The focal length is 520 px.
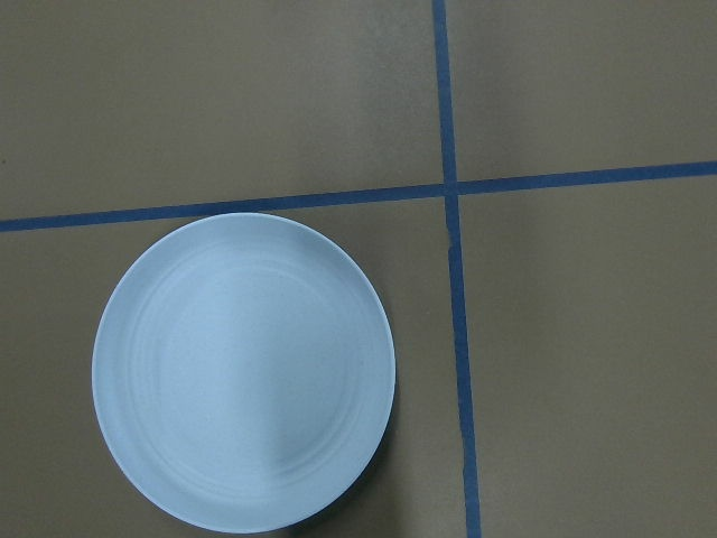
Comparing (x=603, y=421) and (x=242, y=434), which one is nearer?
(x=603, y=421)

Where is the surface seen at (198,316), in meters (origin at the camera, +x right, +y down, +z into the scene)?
(-0.127, 0.039, 0.409)

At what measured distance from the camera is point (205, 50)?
17.21 inches

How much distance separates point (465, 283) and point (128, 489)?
12.24 inches

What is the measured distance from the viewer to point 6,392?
430mm

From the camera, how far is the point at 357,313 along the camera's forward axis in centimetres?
38.5

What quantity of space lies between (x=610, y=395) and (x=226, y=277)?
0.978 ft

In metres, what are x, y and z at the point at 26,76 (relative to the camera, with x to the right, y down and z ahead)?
(-0.296, -0.169, 0.457)

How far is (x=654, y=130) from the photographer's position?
0.384 m

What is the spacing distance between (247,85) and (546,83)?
23.9 centimetres

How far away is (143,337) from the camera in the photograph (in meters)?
0.405

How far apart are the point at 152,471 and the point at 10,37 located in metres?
0.401

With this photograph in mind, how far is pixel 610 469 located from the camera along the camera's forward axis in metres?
0.365

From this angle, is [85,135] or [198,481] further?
[85,135]

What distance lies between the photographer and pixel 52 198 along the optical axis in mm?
442

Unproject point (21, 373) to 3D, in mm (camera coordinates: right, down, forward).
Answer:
(-281, 89, 430)

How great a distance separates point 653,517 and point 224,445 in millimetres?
312

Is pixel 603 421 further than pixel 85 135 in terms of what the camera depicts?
No

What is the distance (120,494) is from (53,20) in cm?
41.2

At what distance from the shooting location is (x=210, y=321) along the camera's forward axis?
40.8cm

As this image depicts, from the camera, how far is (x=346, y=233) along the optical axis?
1.338 feet
